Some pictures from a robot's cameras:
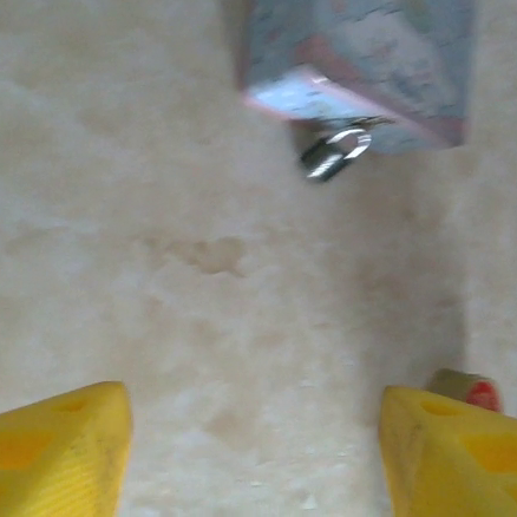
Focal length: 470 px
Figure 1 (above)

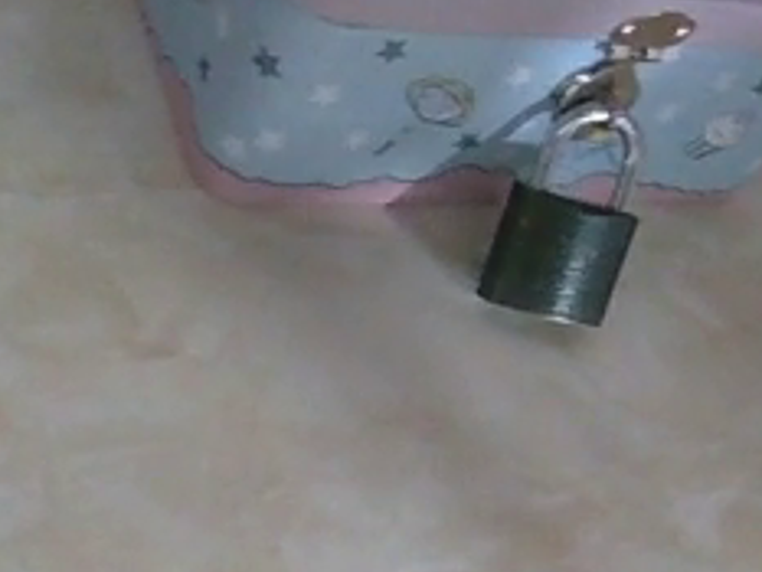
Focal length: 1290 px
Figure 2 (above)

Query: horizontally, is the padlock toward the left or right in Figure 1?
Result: right
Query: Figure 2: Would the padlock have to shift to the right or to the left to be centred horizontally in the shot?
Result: left
